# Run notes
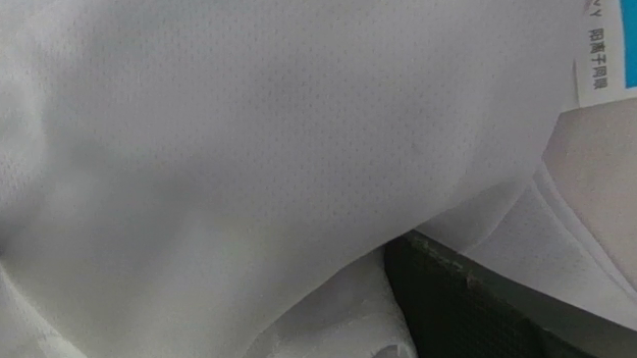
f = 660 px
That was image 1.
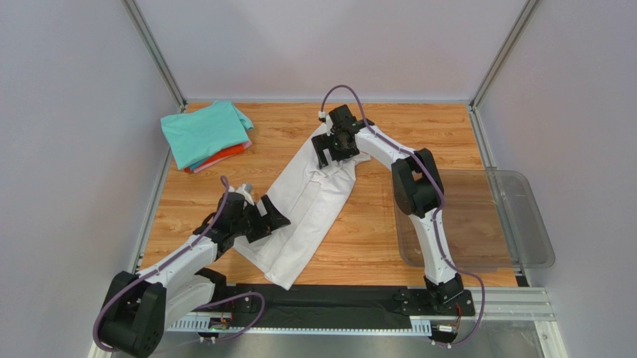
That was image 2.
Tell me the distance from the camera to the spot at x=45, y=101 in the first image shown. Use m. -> 0.118
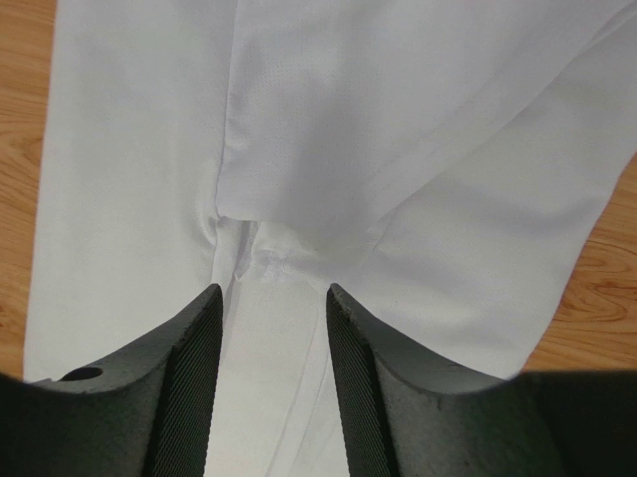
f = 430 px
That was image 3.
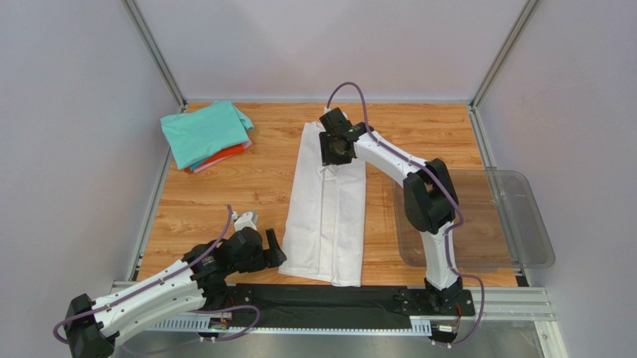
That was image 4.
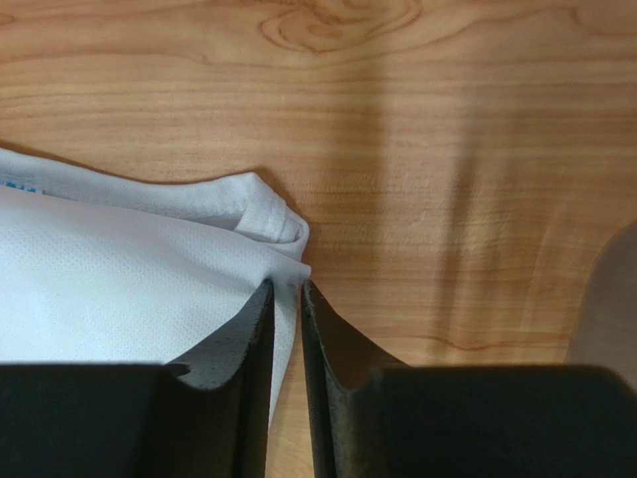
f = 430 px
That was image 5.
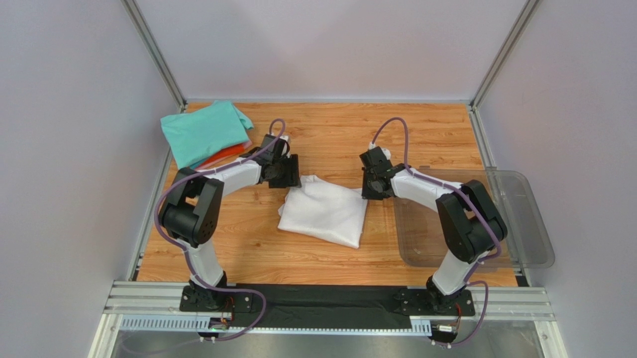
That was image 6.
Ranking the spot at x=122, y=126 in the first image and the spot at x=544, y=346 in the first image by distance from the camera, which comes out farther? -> spot at x=122, y=126 in the first image
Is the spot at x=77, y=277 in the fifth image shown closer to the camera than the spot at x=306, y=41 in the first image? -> no
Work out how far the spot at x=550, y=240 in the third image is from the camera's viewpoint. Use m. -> 0.198
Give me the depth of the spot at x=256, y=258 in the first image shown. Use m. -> 0.133
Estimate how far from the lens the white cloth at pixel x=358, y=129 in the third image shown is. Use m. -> 0.183
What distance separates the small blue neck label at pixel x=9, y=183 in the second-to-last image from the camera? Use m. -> 0.147
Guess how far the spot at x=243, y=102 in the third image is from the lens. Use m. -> 0.180
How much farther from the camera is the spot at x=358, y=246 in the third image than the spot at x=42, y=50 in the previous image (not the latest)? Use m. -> 0.070
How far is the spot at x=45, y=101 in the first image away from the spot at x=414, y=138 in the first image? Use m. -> 0.070
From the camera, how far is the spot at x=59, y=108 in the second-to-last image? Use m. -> 0.138
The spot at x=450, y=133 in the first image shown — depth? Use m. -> 0.130
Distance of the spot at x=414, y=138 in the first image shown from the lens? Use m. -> 0.128
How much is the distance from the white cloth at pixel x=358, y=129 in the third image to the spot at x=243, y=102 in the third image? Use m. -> 0.050
